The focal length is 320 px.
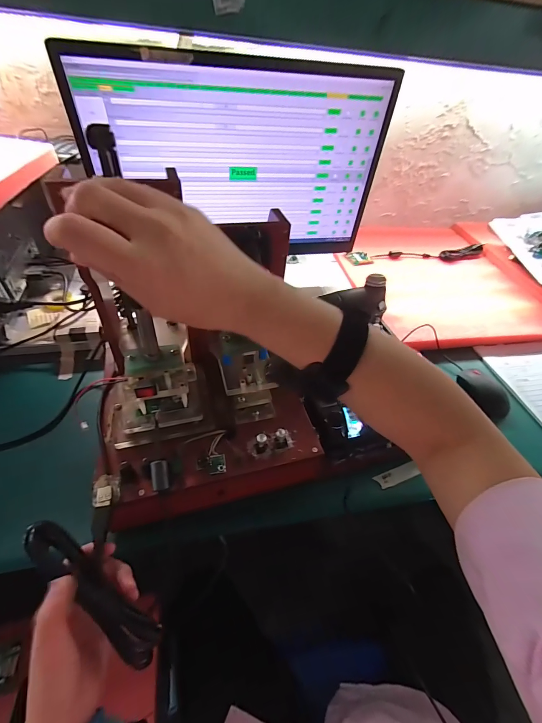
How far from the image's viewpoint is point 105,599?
0.273 meters

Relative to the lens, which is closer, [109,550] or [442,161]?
[109,550]

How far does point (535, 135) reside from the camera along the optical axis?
80.5 centimetres

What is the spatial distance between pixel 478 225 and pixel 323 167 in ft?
1.955

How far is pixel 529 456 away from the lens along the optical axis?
0.498 metres

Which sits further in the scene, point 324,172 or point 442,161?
point 442,161

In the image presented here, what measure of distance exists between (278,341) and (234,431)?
0.191 metres

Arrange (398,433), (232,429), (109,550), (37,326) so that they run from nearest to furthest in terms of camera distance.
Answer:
(398,433), (109,550), (232,429), (37,326)

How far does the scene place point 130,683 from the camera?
1.433 feet

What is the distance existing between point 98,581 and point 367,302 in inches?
18.06

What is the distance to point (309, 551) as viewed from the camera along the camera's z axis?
1.701 ft

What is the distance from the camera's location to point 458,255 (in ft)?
2.678

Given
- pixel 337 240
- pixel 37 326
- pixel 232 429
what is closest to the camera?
pixel 232 429

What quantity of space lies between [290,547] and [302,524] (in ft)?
0.150

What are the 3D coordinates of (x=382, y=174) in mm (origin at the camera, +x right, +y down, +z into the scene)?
(289, -483, 825)

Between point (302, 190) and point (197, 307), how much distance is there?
489mm

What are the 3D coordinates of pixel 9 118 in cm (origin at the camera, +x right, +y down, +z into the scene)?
(-52.4, -48.8, 63.8)

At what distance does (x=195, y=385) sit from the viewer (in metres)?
0.417

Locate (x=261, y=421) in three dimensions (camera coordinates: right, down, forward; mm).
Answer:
(-12, 76, 401)

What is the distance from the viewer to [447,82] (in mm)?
710

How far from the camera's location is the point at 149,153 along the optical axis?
50.7 cm

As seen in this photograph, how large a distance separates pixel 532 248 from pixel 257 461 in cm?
82.3

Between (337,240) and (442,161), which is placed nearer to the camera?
(337,240)
